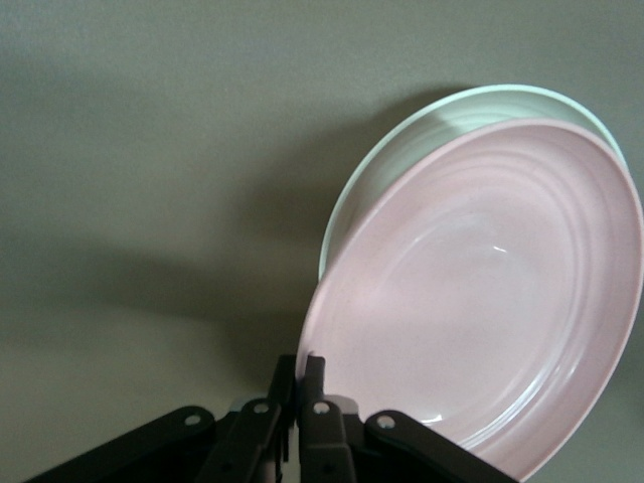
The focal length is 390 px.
| the spot at pixel [170, 401] camera distance | 23.5 centimetres |
| farther item, the spot at pixel [89, 86] vs the spot at pixel [140, 270] | The spot at pixel [140, 270] |
| sensor-to-spot at pixel [470, 148] distance | 15.3 centimetres |
| camera-to-spot at pixel [548, 407] distance | 21.0 centimetres |
